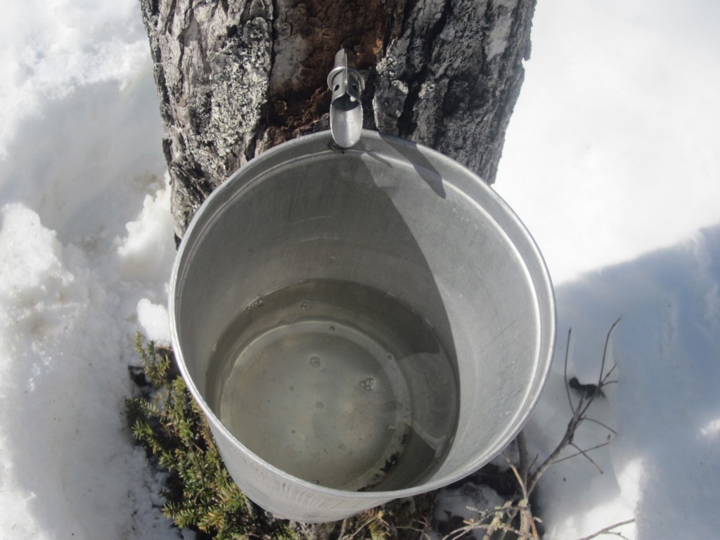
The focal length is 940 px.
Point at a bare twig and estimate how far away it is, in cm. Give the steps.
Pixel: (576, 414)
Opposite edges: (529, 495), (618, 319)
Size in pixels = √((618 - 529)² + (495 - 319)²) = 197 px
Actual size ≈ 15.8 cm
Depth = focal length · actual size / size in pixels = 940 · 15.8 / 197 = 75.4 cm
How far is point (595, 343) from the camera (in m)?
0.830
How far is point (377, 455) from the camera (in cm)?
74.6
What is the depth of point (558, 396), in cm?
82.0
